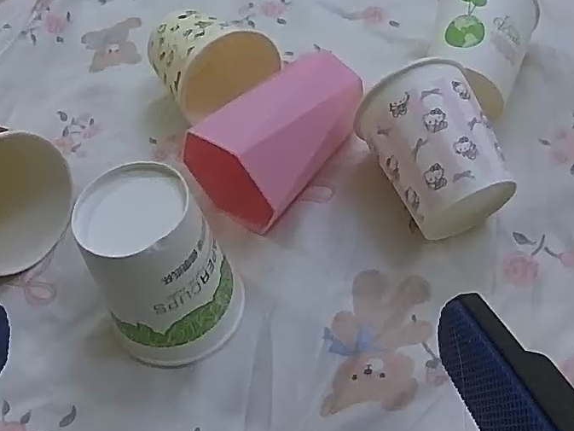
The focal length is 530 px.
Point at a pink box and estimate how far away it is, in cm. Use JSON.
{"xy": [255, 154], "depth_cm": 25.0}
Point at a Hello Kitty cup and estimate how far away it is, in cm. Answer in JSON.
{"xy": [421, 119], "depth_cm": 23.5}
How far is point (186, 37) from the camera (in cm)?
31.4
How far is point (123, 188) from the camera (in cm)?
22.6
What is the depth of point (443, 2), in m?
0.300
